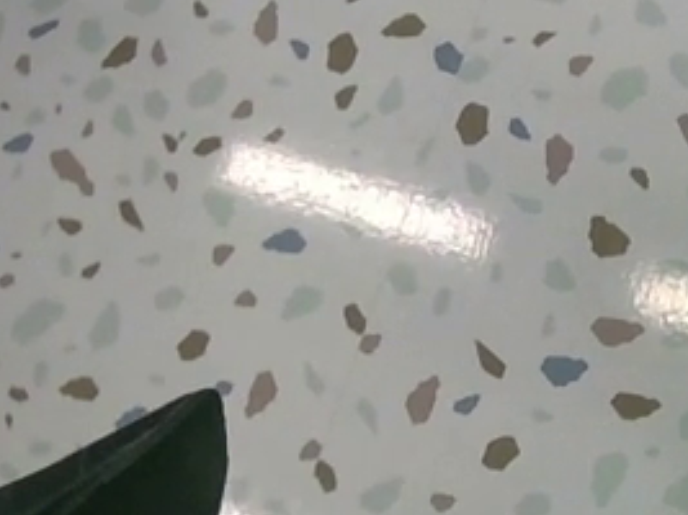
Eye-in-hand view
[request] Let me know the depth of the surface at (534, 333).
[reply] 409 millimetres
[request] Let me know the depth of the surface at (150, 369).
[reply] 467 millimetres
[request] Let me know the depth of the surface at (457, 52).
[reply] 445 millimetres
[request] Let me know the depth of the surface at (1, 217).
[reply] 511 millimetres
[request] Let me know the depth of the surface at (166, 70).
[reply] 496 millimetres
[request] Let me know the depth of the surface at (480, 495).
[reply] 403 millimetres
